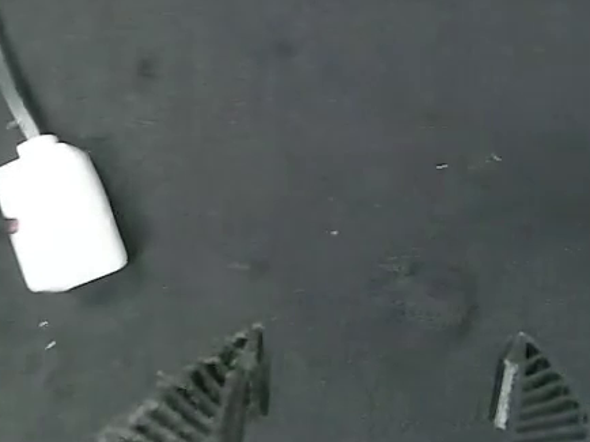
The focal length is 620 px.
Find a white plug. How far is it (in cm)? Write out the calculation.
Location: (65, 240)
Edges: (31, 139), (81, 283)
Size in pixels = √((81 − 31)² + (283 − 139)²) = 152 px
Physical size ≈ 5.5 cm
Distance = focal length × physical size / size in pixels = 620 × 5.5 / 152 = 22.4 cm
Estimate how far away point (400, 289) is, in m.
0.232
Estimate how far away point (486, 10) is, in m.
0.223
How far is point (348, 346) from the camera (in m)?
0.235
